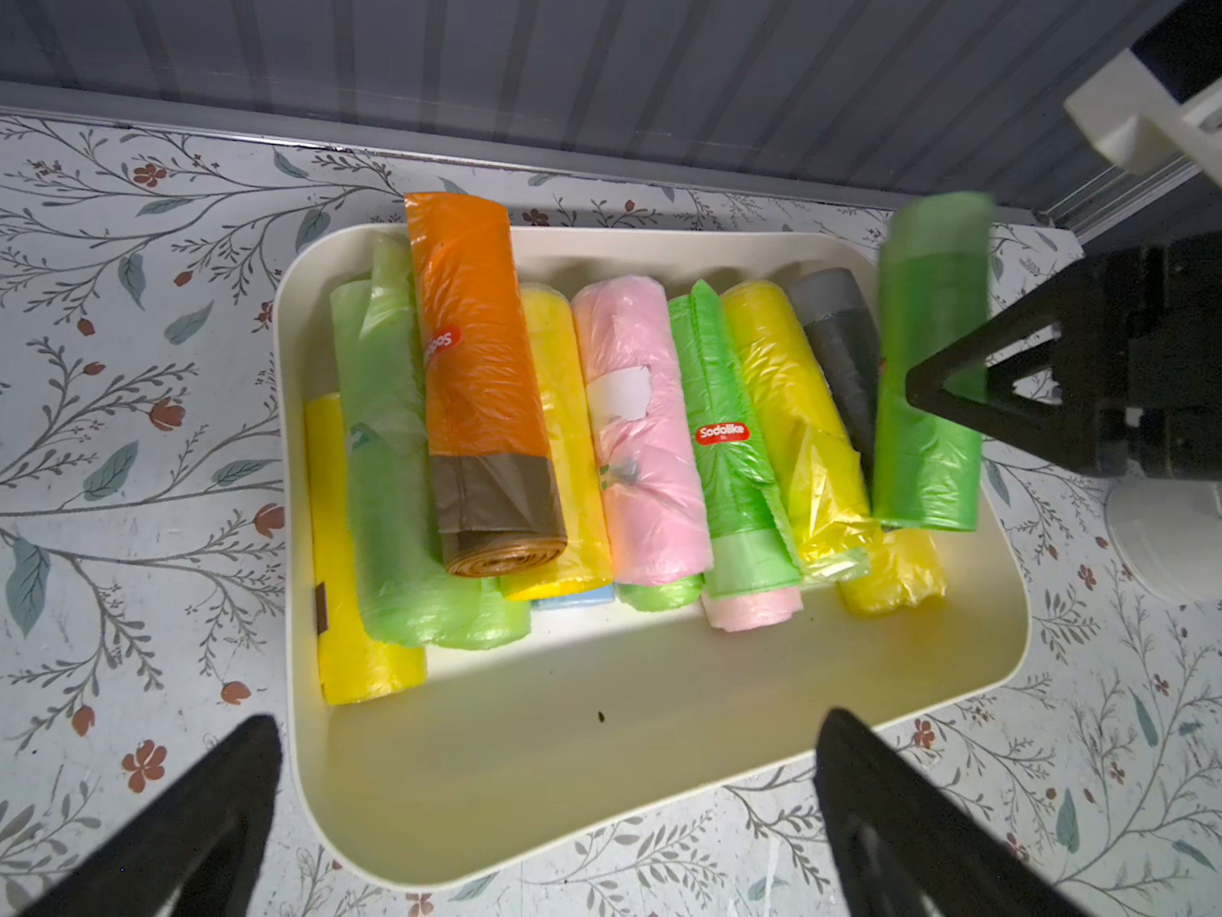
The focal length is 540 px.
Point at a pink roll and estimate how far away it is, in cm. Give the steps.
Pixel: (654, 502)
Opposite edges: (618, 278), (666, 583)
Apparent span = √((666 − 618)² + (583 − 278)²) = 309 px
Physical span ≈ 13.2 cm
Depth = focal length × physical span ÷ apparent span = 540 × 13.2 ÷ 309 = 23.1 cm
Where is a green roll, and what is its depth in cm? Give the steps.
Pixel: (934, 263)
Opposite edges: (923, 527), (938, 196)
Apparent span = √((938 − 923)² + (527 − 196)²) = 331 px
Physical span ≈ 14.6 cm
Depth = focal length × physical span ÷ apparent span = 540 × 14.6 ÷ 331 = 23.8 cm
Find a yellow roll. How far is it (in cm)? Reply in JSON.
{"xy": [364, 670], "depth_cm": 22.1}
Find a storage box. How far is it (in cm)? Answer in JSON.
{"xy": [553, 733], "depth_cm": 27.1}
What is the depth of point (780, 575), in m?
0.245
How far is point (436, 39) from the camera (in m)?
0.356
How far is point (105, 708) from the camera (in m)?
0.232
